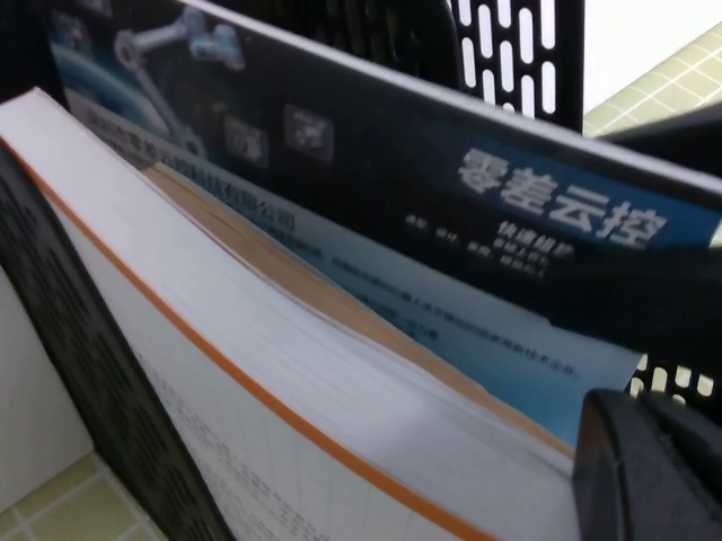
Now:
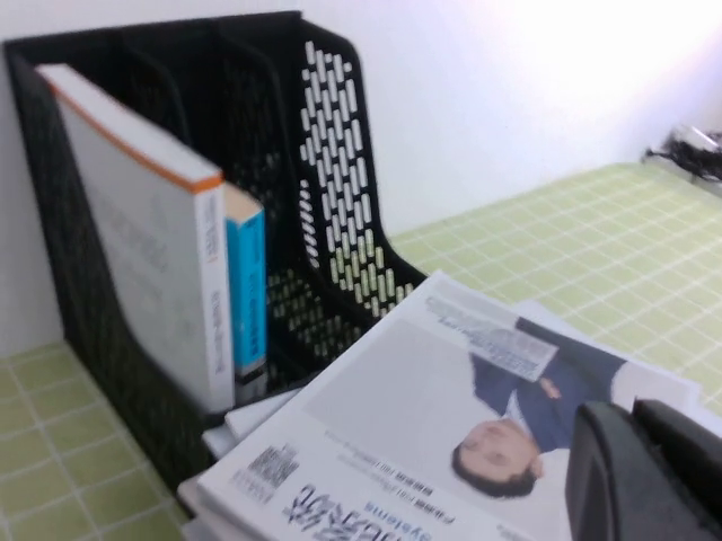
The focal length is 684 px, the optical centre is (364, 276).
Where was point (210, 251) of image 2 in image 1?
out of view
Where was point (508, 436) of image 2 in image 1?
out of view
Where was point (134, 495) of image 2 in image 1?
out of view
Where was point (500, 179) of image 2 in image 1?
[613, 78]
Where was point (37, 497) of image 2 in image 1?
out of view
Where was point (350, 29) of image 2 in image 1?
out of view
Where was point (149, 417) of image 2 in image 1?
out of view
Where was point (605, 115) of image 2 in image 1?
out of view
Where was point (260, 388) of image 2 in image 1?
out of view
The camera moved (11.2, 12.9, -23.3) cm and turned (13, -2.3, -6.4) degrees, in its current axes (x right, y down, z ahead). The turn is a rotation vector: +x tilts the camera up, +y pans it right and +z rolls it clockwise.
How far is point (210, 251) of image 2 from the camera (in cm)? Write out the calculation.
In image 1: out of view, so can't triangulate
Depth ~ 36.6 cm
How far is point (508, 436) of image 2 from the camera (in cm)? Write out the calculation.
In image 1: out of view, so can't triangulate
Depth ~ 43.5 cm
